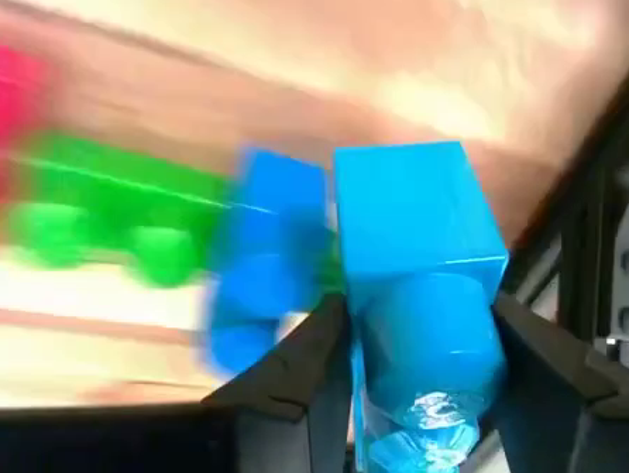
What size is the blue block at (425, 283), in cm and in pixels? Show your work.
Actual size ≈ 5.9 cm
Endpoints: (415, 144), (437, 427)
Size in the image = √((437 - 415)² + (427 - 144)²) = 284 px
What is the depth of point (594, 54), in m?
0.167
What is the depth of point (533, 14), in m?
0.155
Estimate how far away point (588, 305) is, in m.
0.171
